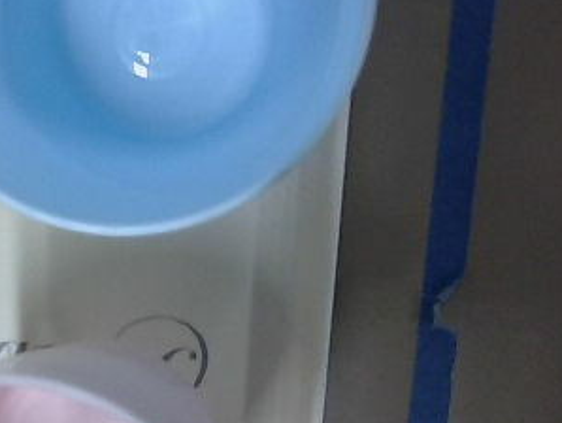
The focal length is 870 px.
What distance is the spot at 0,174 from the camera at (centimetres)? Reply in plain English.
The distance from the camera to the spot at 0,174 is 14.0 cm.
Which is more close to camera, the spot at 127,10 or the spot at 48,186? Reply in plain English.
Between the spot at 127,10 and the spot at 48,186, the one that comes first in depth is the spot at 48,186.
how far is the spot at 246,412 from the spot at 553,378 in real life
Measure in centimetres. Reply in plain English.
The segment joining the spot at 553,378 and the spot at 246,412 has a length of 7.9 cm.
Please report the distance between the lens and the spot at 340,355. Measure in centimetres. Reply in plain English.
In this image, the depth of the spot at 340,355 is roughly 23.0 cm.
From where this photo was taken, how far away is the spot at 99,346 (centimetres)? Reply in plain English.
The spot at 99,346 appears at a camera distance of 20.4 cm.
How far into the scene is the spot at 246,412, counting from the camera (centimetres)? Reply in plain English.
In camera coordinates, the spot at 246,412 has a depth of 22.8 cm.
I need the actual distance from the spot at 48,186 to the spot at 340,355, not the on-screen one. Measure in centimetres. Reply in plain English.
The estimated distance from the spot at 340,355 to the spot at 48,186 is 10.9 cm.
